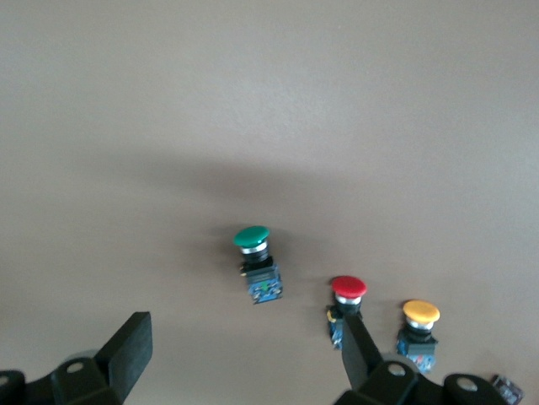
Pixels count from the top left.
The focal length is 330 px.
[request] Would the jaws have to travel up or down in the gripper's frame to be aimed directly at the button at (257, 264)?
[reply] down
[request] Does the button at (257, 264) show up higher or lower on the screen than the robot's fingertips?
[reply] higher
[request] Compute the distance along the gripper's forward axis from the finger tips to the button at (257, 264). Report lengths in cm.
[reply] 18.8 centimeters
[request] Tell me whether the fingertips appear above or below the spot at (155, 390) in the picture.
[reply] above
